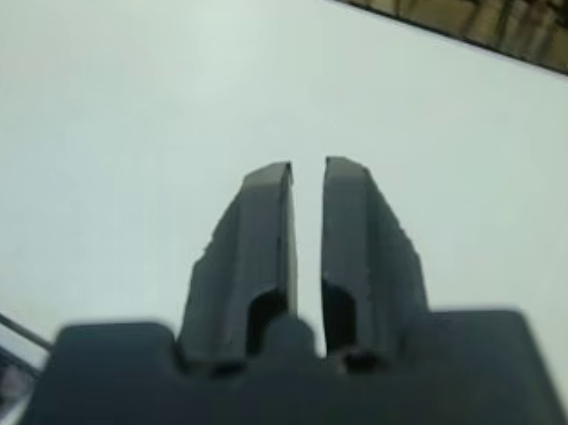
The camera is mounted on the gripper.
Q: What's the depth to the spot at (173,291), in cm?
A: 26.1 centimetres
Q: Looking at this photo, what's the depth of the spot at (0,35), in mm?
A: 459 millimetres
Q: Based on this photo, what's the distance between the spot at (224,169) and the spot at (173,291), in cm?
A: 10.9 centimetres
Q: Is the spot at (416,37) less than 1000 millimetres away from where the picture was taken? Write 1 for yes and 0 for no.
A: 1
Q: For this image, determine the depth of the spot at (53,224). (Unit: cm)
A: 28.7 centimetres
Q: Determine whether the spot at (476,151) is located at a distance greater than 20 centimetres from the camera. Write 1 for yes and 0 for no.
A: 1
